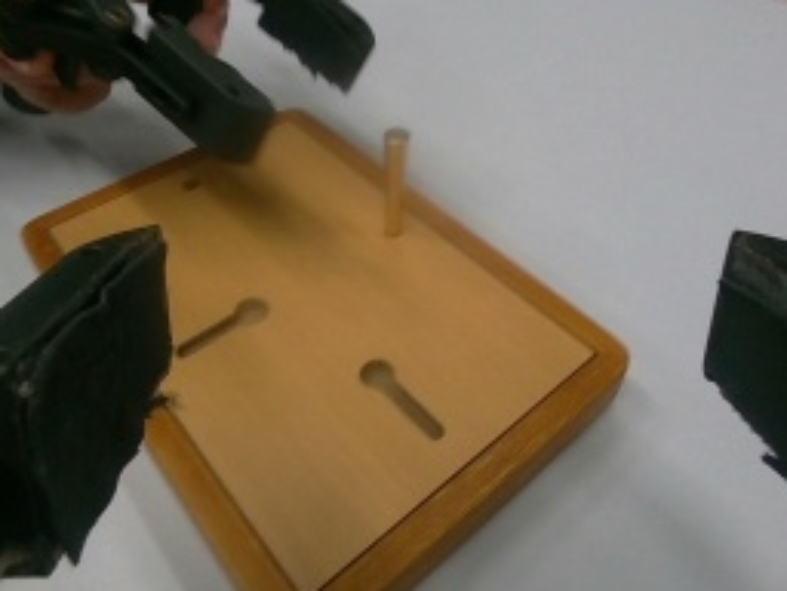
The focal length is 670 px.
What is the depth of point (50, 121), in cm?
31.6
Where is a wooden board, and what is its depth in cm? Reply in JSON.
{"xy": [336, 475], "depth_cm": 16.6}
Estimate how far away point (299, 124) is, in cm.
27.7
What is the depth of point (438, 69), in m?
0.351
